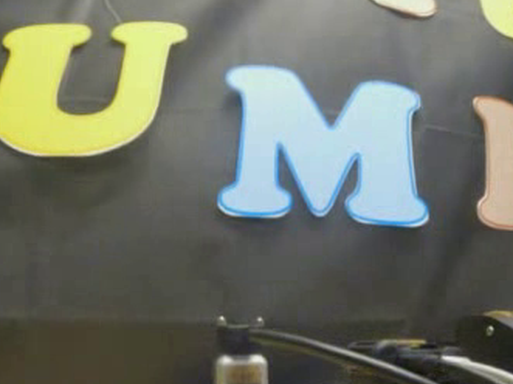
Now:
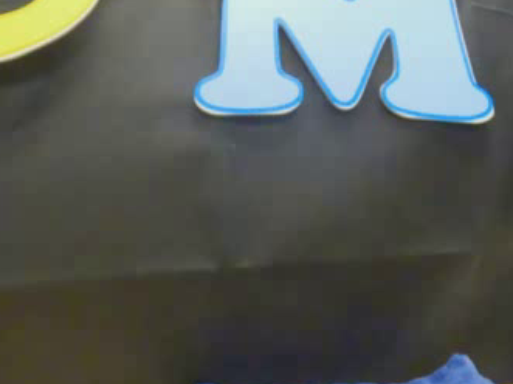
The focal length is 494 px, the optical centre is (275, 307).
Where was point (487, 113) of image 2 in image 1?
[423, 219]
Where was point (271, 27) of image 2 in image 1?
[274, 149]
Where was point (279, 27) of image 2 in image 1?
[279, 149]
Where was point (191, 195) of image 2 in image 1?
[212, 269]
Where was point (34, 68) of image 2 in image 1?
[105, 162]
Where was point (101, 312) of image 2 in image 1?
[143, 344]
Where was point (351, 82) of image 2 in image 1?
[325, 196]
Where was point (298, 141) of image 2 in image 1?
[286, 235]
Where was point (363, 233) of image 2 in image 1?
[326, 301]
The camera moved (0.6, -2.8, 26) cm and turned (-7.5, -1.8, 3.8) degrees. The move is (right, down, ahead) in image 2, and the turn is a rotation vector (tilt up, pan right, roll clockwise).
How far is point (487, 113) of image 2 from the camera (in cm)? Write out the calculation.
Match in image 1: (423, 219)
Lens distortion: too large to triangulate
Estimated depth ~ 56.2 cm
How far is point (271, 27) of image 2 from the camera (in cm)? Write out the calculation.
Match in image 1: (274, 149)
Lens distortion: too large to triangulate
Estimated depth ~ 51.3 cm
